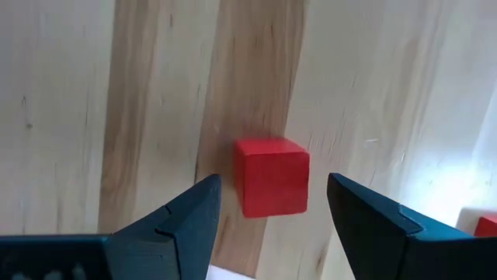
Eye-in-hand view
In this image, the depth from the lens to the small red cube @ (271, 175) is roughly 109 millimeters.
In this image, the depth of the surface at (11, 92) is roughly 108 millimeters.
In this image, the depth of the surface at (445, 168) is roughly 166 millimeters.
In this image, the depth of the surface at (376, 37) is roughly 138 millimeters.
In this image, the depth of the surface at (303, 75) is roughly 134 millimeters.
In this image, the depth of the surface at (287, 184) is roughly 111 millimeters.
